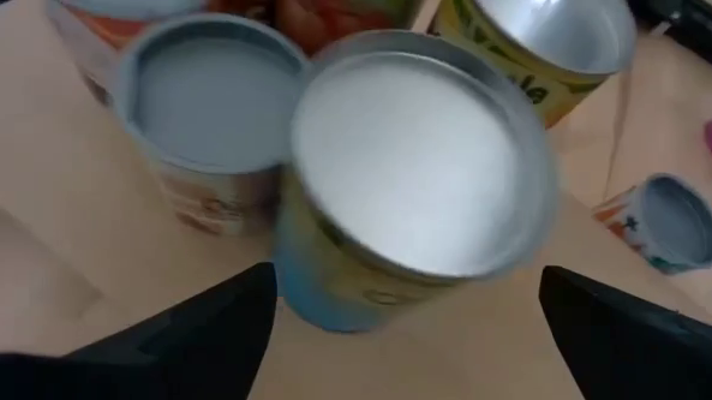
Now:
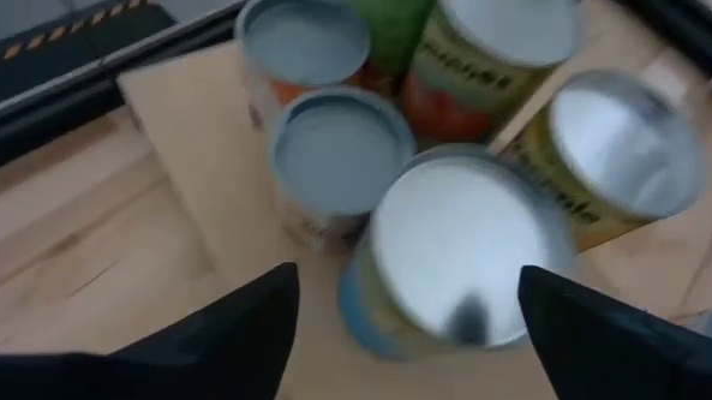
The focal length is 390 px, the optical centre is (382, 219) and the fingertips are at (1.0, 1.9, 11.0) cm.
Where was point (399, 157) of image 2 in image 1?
[298, 80]
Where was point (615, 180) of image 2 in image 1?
[552, 46]
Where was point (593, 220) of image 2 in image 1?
[541, 96]
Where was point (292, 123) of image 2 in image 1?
[144, 73]
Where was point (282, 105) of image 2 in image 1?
[120, 47]
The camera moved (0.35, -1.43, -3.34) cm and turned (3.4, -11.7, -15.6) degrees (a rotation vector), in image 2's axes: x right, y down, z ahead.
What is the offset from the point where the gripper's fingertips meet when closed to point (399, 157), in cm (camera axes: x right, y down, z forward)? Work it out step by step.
Match in image 1: (298, 80)
Lens distortion: small
Corrected for the turn = (298, 80) rotated by (-3.4, 11.7, 15.6) degrees = (415, 101)
Parallax in y = 101 - 157 = -56 px
Pixels from centre = 101 - 219 = -118 px
Depth = (focal length * move down - pixels from centre * move ahead) / parallax = (390 * (-1.43) - (-118) * (-3.34)) / (-56) = (-557.7 - 394.12) / (-56) = -951.82 / (-56) = 17.0 cm
Right of the camera = (x - centre x) * depth / focal length = (399 - 382) * 17.0 / 390 = 0.7 cm
Down from the camera = (y - centre y) * depth / focal length = (157 - 219) * 17.0 / 390 = -2.7 cm
From the fingertips = (right, down, depth) - fingertips = (0.7, -2.7, 17.0) - (1.0, 1.9, 11.0) = (-0.3, -4.6, 6.0) cm
Would the fingertips close on that exact spot? no
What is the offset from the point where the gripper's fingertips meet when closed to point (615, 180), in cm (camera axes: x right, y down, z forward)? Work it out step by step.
Match in image 1: (552, 46)
Lens distortion: small
Corrected for the turn = (552, 46) rotated by (-3.4, 11.7, 15.6) degrees = (696, 121)
Parallax in x = 696 - 615 = 81 px
Pixels from centre = 696 - 382 = 314 px
Depth = (focal length * move right - pixels from centre * move ahead) / parallax = (390 * 0.35 - 314 * (-3.34)) / 81 = (136.5 - (-1048.76)) / 81 = 1185.26 / 81 = 14.6 cm
Right of the camera = (x - centre x) * depth / focal length = (615 - 382) * 14.6 / 390 = 8.7 cm
Down from the camera = (y - centre y) * depth / focal length = (180 - 219) * 14.6 / 390 = -1.5 cm
From the fingertips = (right, down, depth) - fingertips = (8.7, -1.5, 14.6) - (1.0, 1.9, 11.0) = (7.7, -3.4, 3.6) cm
Would the fingertips close on that exact spot? no
